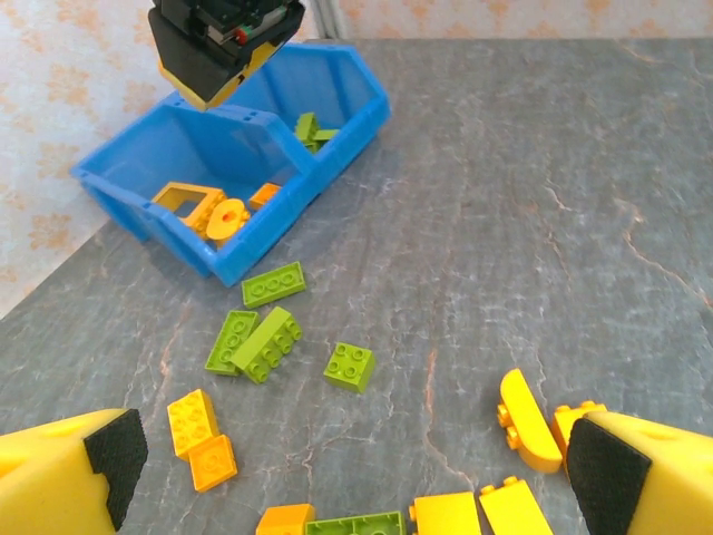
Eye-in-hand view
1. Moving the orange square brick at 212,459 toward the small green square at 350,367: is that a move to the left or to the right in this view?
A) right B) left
A) right
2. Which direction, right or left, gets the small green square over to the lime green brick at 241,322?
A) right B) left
B) left
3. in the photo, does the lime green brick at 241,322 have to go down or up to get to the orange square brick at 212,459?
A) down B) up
A) down
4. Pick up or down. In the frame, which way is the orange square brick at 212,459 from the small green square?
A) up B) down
B) down
